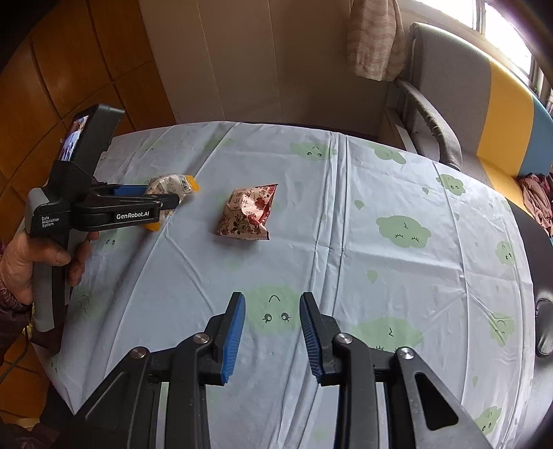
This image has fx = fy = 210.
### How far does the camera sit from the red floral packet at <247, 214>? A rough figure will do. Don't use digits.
eight inches

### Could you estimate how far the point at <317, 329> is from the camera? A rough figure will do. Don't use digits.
three inches

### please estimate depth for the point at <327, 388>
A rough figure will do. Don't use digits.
five inches

